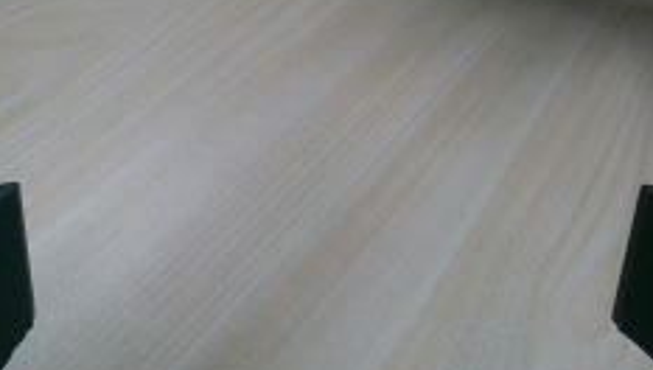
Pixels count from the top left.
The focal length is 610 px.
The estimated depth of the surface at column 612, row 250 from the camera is 175 mm.
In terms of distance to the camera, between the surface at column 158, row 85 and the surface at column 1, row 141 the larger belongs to the surface at column 158, row 85.
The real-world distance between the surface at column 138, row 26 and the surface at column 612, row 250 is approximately 158 mm.
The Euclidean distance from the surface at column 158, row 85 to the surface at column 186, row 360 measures 87 mm.
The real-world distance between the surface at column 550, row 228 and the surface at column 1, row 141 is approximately 151 mm.
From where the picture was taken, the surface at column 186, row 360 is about 128 mm away.
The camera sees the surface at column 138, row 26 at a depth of 195 mm.
